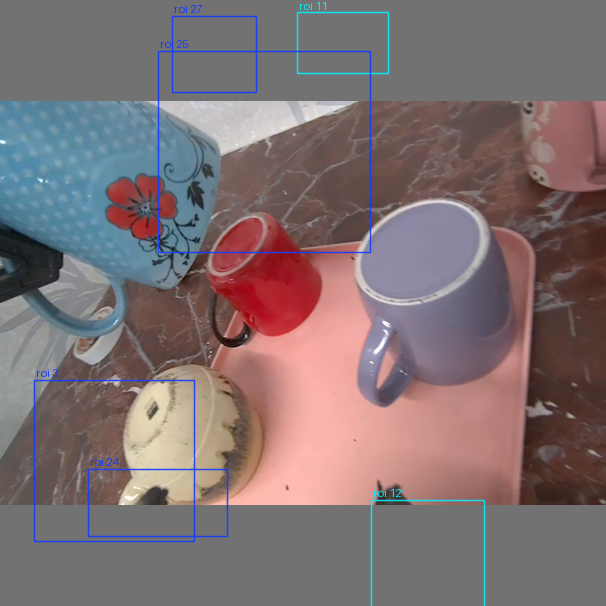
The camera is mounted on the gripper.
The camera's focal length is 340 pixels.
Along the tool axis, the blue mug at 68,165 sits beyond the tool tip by 8 centimetres.
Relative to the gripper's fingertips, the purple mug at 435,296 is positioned 9 centimetres to the right, 1 centimetre up and 10 centimetres forward.
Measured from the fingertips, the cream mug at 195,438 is 16 centimetres away.
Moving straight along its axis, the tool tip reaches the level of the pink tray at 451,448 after 9 centimetres.
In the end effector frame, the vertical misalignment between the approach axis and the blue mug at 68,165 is 7 centimetres up.
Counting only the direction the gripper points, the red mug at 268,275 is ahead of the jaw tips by 22 centimetres.
